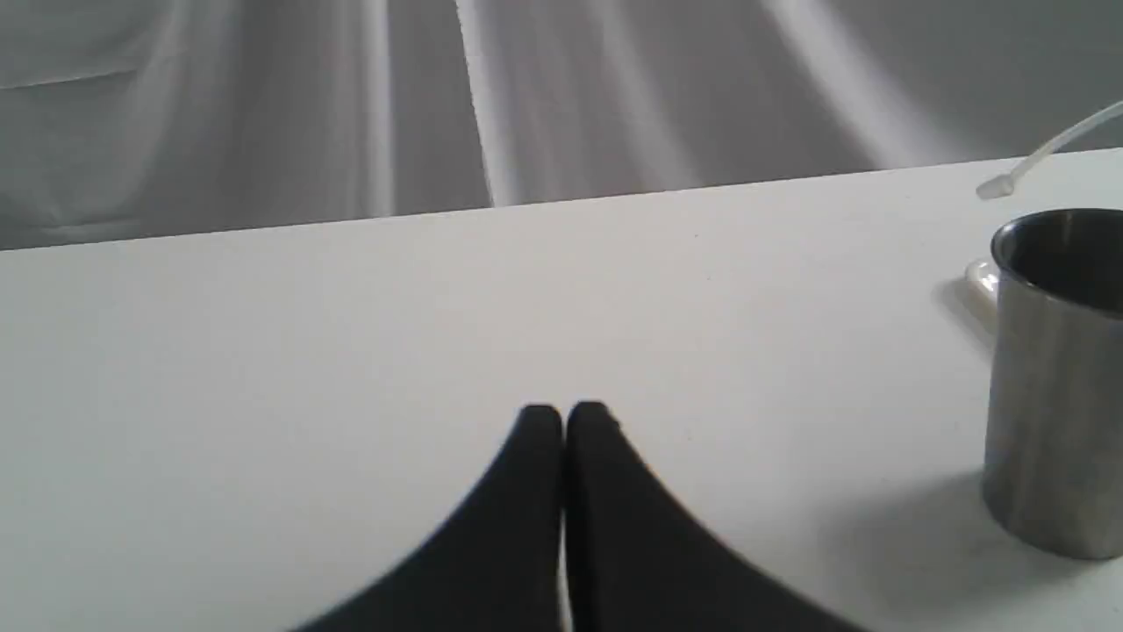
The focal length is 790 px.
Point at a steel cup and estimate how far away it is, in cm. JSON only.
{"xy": [1049, 385], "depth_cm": 29.1}
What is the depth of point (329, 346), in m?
0.52
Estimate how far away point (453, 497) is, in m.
0.38
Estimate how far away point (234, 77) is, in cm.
98.7
